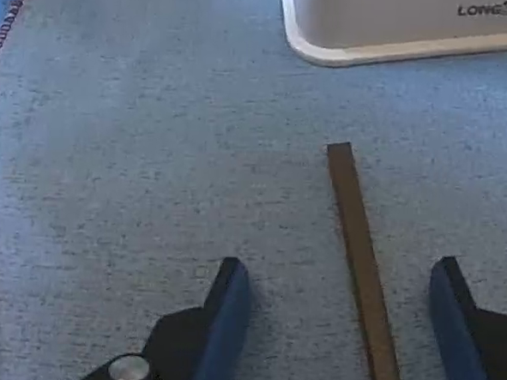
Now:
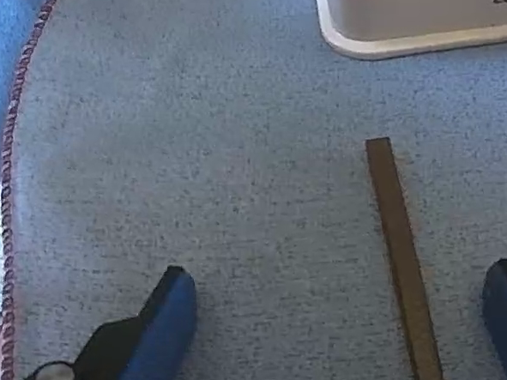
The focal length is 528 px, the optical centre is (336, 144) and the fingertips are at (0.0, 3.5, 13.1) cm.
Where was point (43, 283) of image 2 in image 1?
[5, 278]
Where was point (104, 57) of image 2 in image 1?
[70, 56]
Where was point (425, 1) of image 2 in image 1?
[391, 11]
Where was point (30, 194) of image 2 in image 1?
out of view
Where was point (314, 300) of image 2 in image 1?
[273, 301]
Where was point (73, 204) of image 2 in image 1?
[35, 200]
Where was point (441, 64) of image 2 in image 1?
[402, 73]
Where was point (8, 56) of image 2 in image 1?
out of view
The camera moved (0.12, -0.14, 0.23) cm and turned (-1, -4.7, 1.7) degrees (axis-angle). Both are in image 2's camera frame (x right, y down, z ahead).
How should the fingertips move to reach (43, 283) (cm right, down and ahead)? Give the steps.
Same point in image 1: (5, 278)
Lens distortion: too large to triangulate
Depth ≈ 11.8 cm
Right of the camera ≈ -7.6 cm
Down from the camera ≈ 3.6 cm
Offset = (right, down, depth) − fingertips = (-7.6, 3.6, 11.8) − (0.0, 3.5, 13.1) = (-7.6, 0.1, -1.3) cm
Would the fingertips close on that exact spot? no
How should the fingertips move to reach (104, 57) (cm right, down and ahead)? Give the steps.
Same point in image 1: (70, 56)
Lens distortion: too large to triangulate
Depth ≈ 16.1 cm
Right of the camera ≈ -7.7 cm
Down from the camera ≈ -2.8 cm
Offset = (right, down, depth) − fingertips = (-7.7, -2.8, 16.1) − (0.0, 3.5, 13.1) = (-7.7, -6.3, 3.0) cm
Would the fingertips close on that exact spot? no
